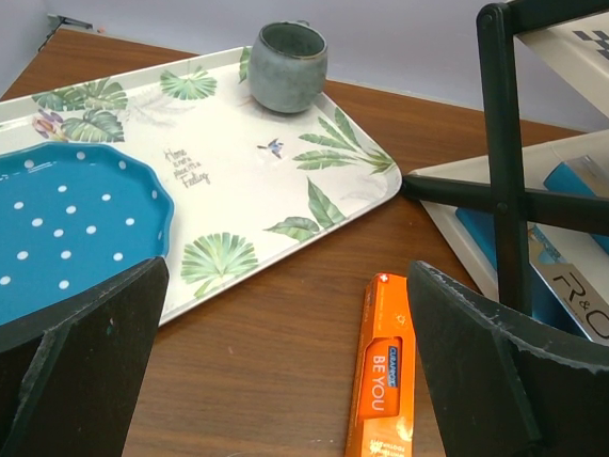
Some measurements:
Query: Which half of the photo should I crop off to keep the part of the blue dotted plate near [57, 233], left or right?
Result: right
Query: If the blue dotted plate near [57, 233] were pushed sideways toward the image's nearest edge, would it go right or left?
Result: left
